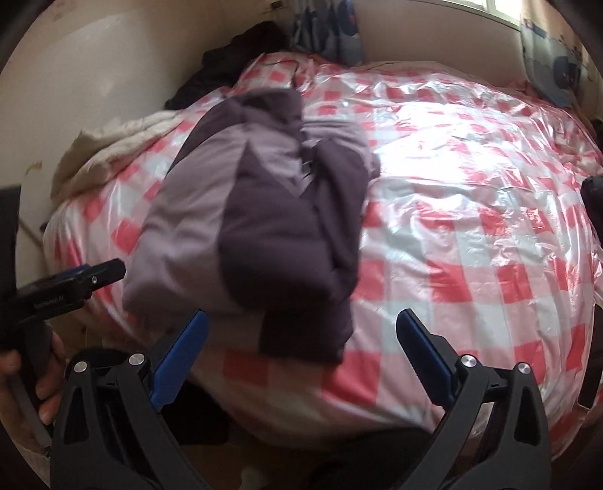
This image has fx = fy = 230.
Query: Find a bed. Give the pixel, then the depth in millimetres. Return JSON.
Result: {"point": [471, 234], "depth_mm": 247}
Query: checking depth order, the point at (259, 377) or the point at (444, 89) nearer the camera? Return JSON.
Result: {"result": "point at (259, 377)"}
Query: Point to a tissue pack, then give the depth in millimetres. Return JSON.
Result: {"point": null, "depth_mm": null}
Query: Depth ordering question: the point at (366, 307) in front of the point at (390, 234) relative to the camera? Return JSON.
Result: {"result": true}
